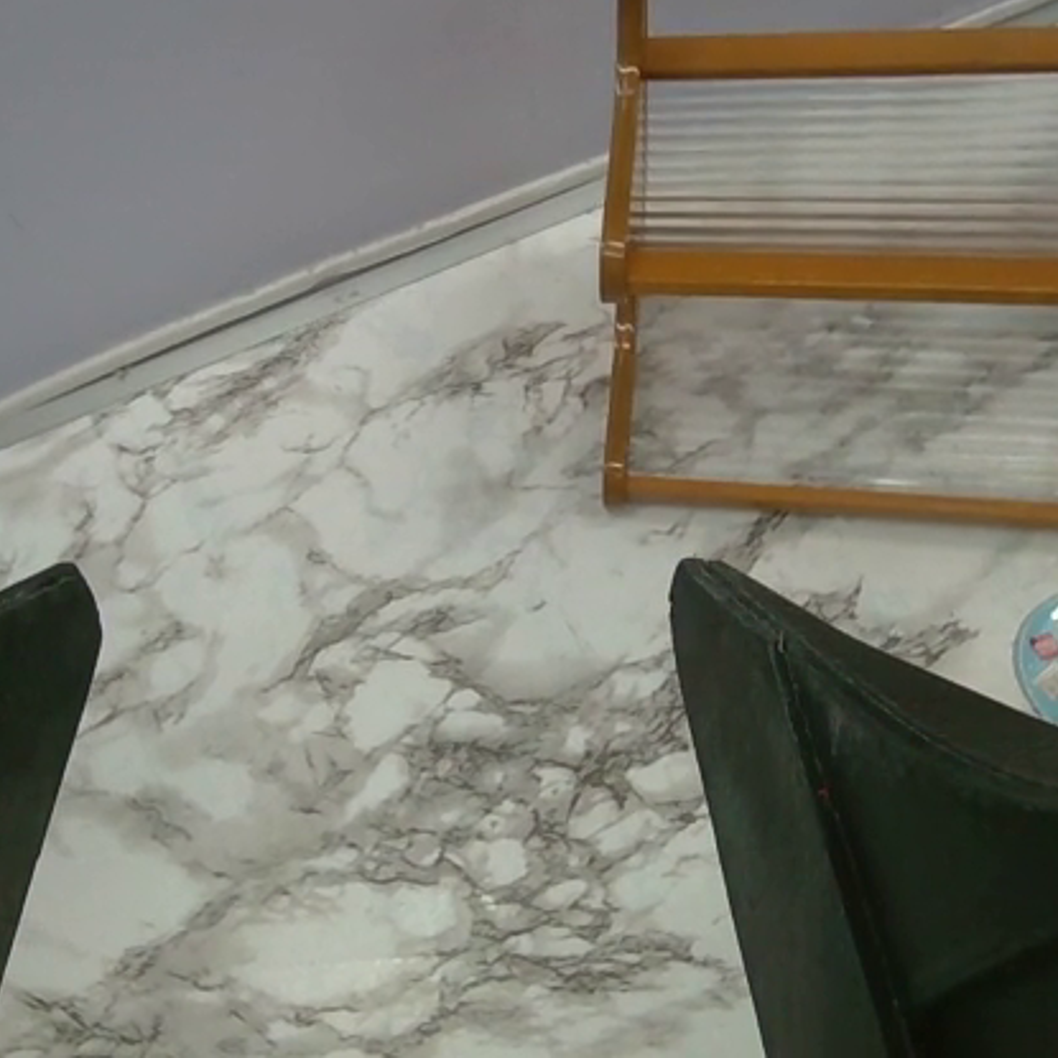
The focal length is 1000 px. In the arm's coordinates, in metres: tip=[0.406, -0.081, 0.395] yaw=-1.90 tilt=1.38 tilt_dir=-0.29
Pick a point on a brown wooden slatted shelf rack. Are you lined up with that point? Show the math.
Brown wooden slatted shelf rack: pixel (651, 261)
Spot straight below the gripper: (554, 872)
Offset right in the image ≈ 0.067 m
Offset up in the image ≈ 0.222 m
Image right, in the arm's axes = (cos(yaw), sin(yaw)) = (cos(-1.90), sin(-1.90)) = (-0.323, -0.946)
Image up, in the arm's axes = (-sin(yaw), cos(yaw)) = (0.946, -0.323)
Move = offset right · image right + offset up · image up = 0.067 · (-0.323, -0.946) + 0.222 · (0.946, -0.323) = (0.188, -0.135) m
Goal = tip + move = (0.406, -0.081) + (0.188, -0.135) = (0.594, -0.216) m
Length of the move = √(0.188² + (-0.135)²) = 0.231 m
Lined up (within 0.02 m)? 0.231 ≥ 0.02, so no
